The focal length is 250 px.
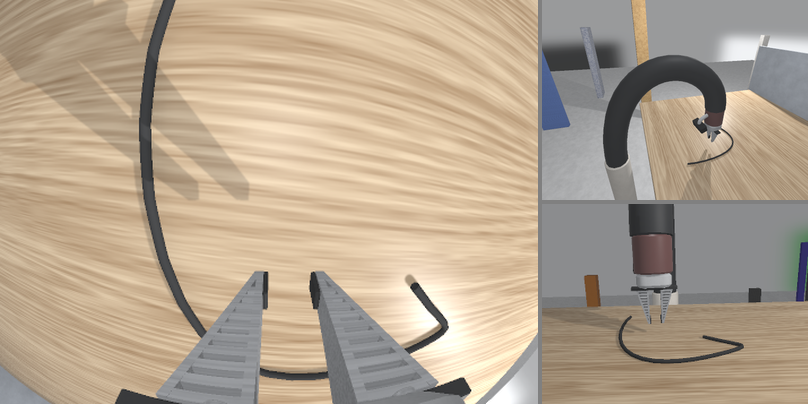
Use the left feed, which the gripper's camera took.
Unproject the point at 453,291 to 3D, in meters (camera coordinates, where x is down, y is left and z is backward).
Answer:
(0.069, -0.143, -0.143)

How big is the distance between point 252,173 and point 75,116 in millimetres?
114

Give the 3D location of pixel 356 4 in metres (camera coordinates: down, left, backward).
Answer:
(-0.100, -0.044, -0.089)

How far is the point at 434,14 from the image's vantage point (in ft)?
0.285

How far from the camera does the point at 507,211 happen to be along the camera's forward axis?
0.122 metres

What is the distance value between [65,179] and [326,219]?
0.534 ft

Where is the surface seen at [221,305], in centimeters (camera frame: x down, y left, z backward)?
(6.5, 3.0, -14.4)

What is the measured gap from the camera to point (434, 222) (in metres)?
0.125

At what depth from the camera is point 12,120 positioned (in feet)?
0.342

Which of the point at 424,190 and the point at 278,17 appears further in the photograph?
the point at 424,190

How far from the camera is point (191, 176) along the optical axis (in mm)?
119

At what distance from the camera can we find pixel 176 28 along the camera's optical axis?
9.5cm

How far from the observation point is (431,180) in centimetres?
11.7

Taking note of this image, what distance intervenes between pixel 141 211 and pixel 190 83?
0.241 feet

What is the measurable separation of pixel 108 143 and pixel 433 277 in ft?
0.728

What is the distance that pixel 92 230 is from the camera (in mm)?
129

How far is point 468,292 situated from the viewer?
0.145m

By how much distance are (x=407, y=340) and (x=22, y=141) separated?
1.111 feet

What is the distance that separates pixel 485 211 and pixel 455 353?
0.568 ft
